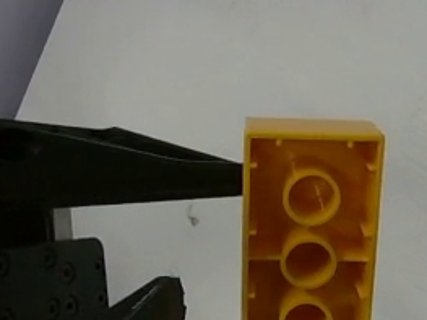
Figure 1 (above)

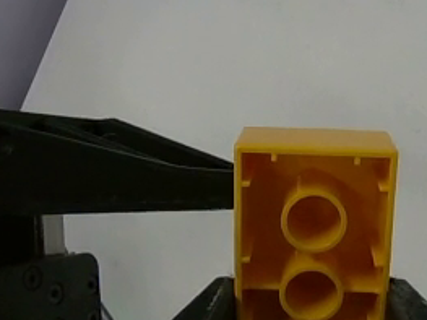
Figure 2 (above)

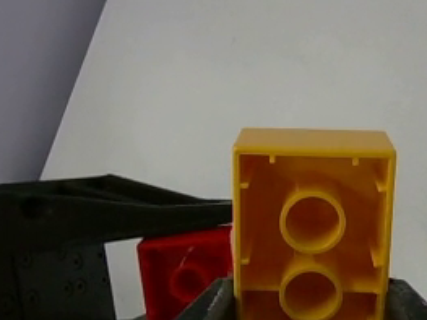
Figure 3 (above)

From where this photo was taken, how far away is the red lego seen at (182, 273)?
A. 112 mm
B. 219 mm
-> B.
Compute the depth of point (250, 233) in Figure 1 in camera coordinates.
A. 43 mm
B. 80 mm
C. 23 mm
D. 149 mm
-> D.
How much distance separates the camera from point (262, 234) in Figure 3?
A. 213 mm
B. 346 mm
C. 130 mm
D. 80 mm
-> C.
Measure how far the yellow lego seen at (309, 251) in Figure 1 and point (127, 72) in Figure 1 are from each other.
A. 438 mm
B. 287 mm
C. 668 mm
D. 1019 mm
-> A.
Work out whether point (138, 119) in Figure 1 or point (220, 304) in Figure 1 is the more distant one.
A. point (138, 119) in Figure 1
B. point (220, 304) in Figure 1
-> A.
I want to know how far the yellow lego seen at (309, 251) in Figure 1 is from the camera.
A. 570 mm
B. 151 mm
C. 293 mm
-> B.
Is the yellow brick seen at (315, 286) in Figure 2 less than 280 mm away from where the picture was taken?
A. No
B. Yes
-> B.
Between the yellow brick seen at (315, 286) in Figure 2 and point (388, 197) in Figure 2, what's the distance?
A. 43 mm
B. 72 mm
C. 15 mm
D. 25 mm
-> D.
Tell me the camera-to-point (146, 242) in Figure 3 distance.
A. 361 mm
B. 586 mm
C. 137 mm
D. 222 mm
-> D.
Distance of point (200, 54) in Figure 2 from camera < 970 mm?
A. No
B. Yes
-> B.
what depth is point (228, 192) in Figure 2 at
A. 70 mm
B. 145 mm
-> B.
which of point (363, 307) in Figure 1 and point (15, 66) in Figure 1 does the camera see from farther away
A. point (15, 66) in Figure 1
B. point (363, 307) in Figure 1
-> A.
